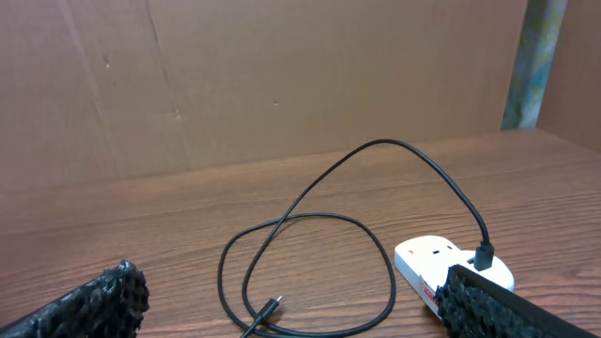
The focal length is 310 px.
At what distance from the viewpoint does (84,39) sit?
0.528 m

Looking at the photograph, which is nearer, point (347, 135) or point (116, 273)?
point (116, 273)

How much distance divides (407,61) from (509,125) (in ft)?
0.913

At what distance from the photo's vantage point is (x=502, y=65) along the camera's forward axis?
1.947ft

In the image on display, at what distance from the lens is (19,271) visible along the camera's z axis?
398 mm

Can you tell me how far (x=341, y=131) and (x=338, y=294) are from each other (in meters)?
0.380

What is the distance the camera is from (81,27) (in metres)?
0.520

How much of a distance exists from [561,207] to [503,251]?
0.441 feet

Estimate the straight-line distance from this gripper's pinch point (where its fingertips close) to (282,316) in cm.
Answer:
22.9

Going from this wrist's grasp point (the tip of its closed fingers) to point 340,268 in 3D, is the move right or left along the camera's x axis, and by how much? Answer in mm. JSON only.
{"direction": "right", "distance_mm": 48}

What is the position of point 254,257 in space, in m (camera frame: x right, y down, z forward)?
(-0.054, 0.111, 0.375)

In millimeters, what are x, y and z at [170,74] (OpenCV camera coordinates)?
(-236, -172, 562)

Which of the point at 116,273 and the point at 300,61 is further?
the point at 300,61

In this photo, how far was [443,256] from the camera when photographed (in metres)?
0.306

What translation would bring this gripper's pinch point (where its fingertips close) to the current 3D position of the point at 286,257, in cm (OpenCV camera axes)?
(-1.3, 7.4, 27.4)

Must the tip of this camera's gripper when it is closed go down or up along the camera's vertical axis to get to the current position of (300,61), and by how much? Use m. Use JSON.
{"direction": "up", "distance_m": 0.232}

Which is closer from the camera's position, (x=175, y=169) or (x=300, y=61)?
(x=300, y=61)

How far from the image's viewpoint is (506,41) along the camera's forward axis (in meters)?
0.575

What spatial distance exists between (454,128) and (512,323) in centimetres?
65.3

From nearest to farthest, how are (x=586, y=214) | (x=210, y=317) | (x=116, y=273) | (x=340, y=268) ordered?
(x=116, y=273)
(x=210, y=317)
(x=340, y=268)
(x=586, y=214)

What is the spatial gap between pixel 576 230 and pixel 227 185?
499mm

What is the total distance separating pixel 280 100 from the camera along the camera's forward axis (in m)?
0.595

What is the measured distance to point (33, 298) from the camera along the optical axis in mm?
353

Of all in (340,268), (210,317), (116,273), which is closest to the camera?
(116,273)

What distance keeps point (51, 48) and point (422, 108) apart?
0.698 metres

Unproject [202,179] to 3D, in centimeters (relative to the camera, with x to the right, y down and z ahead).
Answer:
(-18.4, 2.4, 58.7)

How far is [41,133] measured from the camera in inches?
23.18
